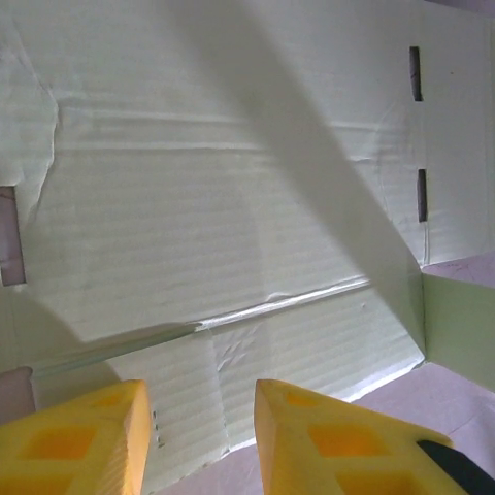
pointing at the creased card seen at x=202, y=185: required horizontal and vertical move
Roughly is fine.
The offset is 1 millimeter to the right and 41 millimeters up.
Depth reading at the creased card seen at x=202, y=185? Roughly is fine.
I'd estimate 105 millimeters.
